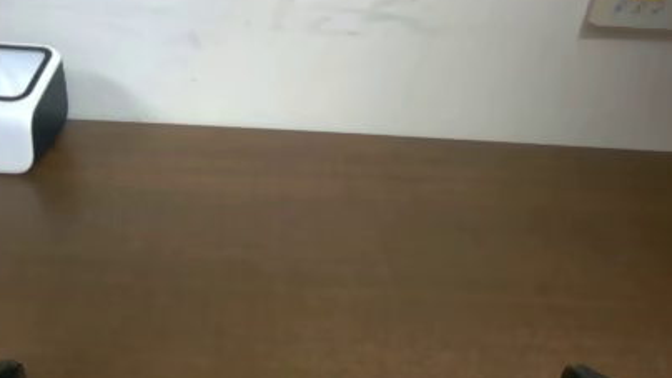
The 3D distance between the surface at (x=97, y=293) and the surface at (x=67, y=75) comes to 33.0 cm.
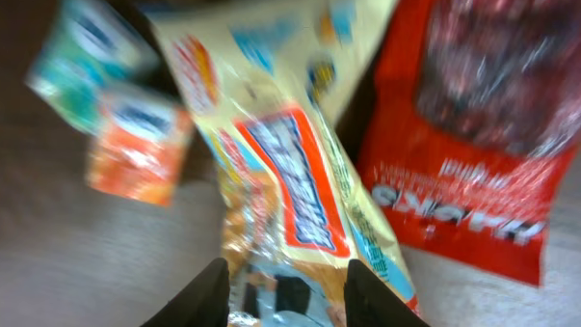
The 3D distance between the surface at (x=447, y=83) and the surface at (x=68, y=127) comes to 26.4 cm.
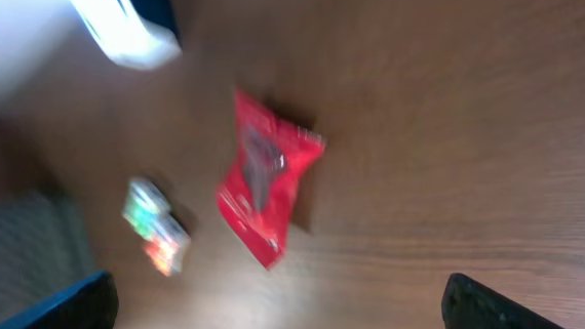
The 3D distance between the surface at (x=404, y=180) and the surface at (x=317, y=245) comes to 11.8 cm.
